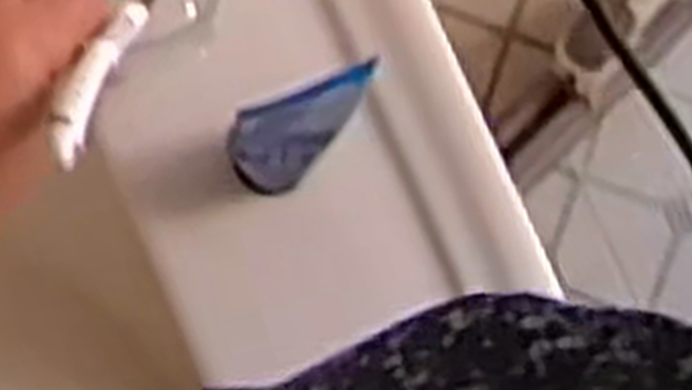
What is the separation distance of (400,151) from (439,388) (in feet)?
1.091

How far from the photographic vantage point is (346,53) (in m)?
0.704

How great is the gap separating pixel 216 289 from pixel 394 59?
0.126m

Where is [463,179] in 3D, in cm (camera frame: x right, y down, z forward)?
(5.1, -0.6, 70.2)

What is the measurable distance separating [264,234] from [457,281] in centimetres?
8.6

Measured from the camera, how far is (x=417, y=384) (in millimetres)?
380

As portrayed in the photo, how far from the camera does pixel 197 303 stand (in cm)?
68.9

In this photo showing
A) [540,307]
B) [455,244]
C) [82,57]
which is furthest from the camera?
[455,244]

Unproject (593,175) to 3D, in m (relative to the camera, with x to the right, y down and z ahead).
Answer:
(0.219, -0.017, 1.441)

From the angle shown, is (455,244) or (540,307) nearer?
(540,307)

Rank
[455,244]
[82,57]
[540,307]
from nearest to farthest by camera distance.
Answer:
[540,307], [82,57], [455,244]

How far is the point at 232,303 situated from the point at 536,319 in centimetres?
31.7

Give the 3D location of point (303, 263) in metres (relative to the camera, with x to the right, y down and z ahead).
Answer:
(-0.018, 0.029, 0.698)

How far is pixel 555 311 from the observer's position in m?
0.393

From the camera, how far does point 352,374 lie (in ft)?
1.327

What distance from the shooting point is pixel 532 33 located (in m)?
1.499

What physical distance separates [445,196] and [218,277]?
10.4 centimetres

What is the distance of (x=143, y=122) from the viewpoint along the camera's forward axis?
0.695 metres

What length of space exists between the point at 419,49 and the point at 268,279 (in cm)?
11.9

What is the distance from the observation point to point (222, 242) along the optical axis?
0.693 metres

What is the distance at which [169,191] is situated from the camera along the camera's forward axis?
0.694 metres
